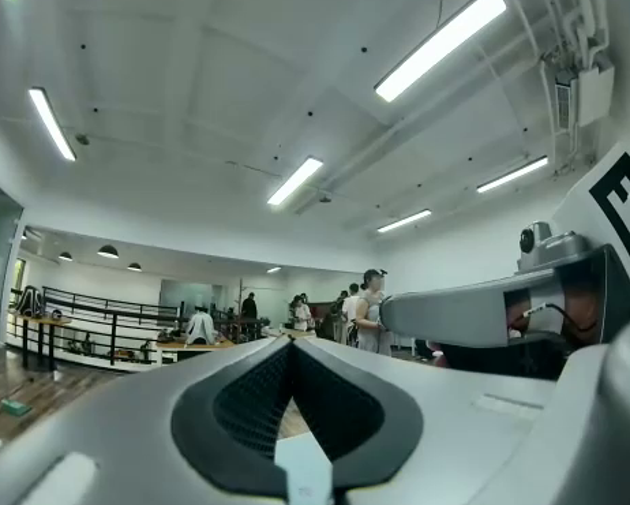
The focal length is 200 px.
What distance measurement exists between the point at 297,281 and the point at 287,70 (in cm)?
585.0

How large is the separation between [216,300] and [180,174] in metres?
4.53

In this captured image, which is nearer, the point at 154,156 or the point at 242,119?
the point at 242,119

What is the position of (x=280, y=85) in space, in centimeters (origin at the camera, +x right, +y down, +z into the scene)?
(-36.0, -191.8, 191.1)

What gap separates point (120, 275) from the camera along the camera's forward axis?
469.5cm

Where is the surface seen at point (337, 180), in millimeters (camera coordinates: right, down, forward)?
(425, -1303, 3619)

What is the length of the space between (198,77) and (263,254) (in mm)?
3163

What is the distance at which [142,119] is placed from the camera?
1933mm

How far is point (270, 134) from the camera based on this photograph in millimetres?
2619

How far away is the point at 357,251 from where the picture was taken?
5.60 m

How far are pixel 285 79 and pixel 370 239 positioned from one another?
484.0 cm

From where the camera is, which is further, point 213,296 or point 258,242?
point 213,296

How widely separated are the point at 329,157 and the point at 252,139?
1245 mm

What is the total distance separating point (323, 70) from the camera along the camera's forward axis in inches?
69.51

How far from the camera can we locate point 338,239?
529.8 centimetres

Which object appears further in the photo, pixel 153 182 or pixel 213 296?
pixel 213 296

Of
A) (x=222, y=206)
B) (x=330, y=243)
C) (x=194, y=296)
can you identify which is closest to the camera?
(x=222, y=206)

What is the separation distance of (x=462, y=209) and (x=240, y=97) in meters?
4.90

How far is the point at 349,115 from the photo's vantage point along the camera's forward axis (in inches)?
93.16

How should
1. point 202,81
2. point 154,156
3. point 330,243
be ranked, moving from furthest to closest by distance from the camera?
point 330,243, point 154,156, point 202,81

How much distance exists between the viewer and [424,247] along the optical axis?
16.119 ft

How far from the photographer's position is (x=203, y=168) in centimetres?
315.3

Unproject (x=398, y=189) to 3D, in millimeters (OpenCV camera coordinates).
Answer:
(1685, -1240, 3874)
